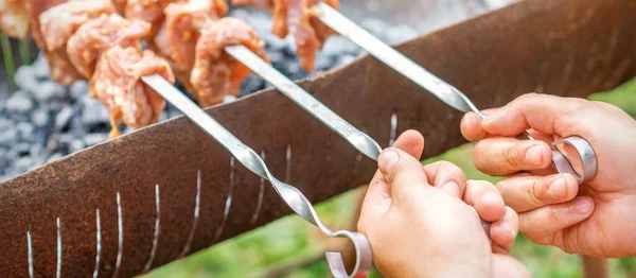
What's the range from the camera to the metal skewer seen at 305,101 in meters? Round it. Around 0.88 m
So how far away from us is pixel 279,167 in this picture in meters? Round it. Around 0.97 m
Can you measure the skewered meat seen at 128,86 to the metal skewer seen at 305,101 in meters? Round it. Around 0.18 m
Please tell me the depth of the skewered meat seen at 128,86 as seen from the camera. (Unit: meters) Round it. Around 0.98 m
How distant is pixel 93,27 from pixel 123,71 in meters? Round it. Around 0.07 m
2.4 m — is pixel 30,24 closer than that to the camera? Yep
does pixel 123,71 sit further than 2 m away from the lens Nope
